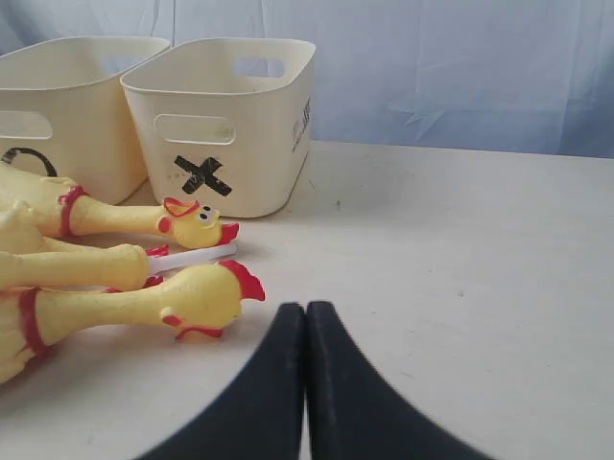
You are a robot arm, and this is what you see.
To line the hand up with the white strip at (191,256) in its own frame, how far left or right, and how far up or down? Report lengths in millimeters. Left 100mm / down 119mm
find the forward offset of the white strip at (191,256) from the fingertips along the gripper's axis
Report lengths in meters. 0.290m
